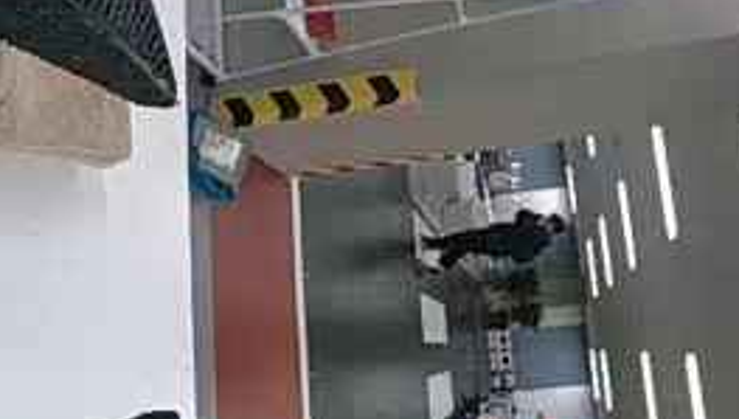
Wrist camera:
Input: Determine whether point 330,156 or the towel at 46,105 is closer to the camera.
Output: The towel at 46,105
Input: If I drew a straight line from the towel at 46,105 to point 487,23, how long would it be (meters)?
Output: 2.02 metres
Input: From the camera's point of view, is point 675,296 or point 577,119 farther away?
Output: Point 675,296
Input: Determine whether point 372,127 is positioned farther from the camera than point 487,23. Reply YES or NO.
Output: YES
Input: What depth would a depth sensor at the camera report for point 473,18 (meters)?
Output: 2.06 metres
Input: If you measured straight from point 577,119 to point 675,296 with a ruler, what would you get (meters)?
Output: 4.50 metres
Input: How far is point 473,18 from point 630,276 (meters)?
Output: 7.42 metres
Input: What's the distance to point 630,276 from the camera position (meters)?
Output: 8.45 metres
